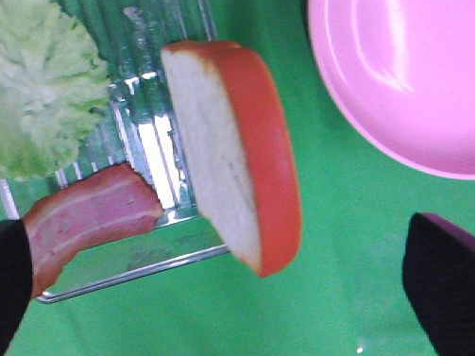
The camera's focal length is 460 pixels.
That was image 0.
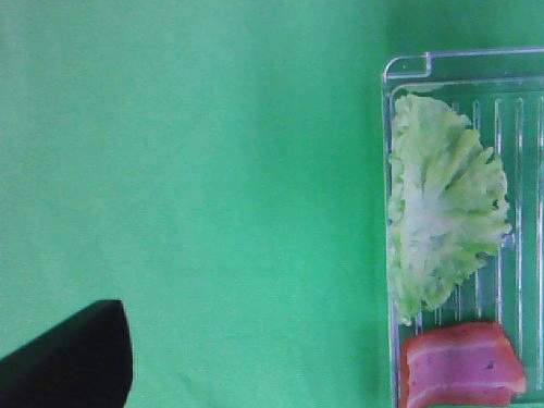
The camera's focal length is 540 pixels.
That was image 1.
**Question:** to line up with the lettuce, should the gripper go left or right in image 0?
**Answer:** Left.

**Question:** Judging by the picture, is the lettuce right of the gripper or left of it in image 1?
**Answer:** Right.

